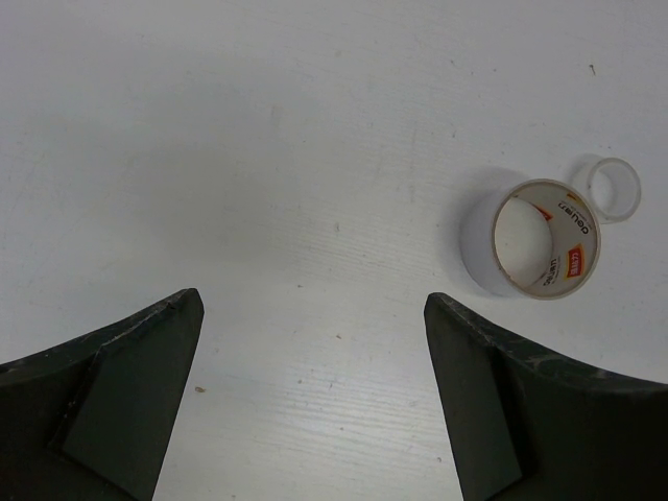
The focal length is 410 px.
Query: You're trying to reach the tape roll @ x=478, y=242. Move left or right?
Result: right
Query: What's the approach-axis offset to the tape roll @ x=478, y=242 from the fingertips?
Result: ~113 millimeters
